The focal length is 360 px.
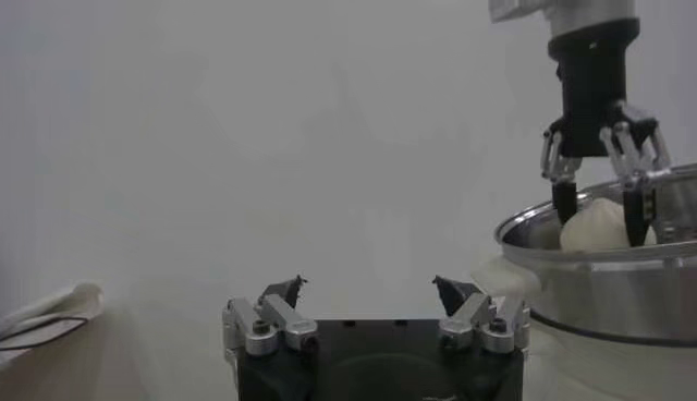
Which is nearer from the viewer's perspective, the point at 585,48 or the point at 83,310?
the point at 585,48

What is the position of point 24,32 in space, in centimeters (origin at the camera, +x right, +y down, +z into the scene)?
(-55.2, -28.7, 60.3)

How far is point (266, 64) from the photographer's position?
2.066 ft

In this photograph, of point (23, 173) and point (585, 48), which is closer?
point (585, 48)

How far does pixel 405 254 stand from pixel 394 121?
243mm

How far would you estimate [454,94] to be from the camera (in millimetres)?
645

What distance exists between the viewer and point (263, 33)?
0.626 metres

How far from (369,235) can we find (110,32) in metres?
0.575

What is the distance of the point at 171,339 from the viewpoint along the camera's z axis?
66.5cm

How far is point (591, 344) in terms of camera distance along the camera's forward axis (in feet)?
0.957

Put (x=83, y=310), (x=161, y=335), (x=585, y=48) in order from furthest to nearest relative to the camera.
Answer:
(x=161, y=335) > (x=83, y=310) > (x=585, y=48)

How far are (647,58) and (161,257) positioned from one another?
956mm

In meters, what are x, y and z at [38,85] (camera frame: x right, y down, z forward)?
(-0.539, -0.201, 0.613)

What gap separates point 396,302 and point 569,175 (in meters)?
0.411

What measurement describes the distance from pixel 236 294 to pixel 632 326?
58.3 cm

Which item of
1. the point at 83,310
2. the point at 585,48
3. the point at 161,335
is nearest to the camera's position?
the point at 585,48

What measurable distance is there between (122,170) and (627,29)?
72.4 centimetres

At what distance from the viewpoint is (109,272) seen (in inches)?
25.50

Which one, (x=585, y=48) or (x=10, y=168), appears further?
(x=10, y=168)

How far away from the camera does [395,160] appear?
0.650 metres

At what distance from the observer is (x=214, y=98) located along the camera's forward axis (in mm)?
630

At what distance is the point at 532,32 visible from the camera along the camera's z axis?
641 mm

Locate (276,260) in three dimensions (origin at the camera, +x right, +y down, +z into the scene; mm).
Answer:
(-136, 108, 658)
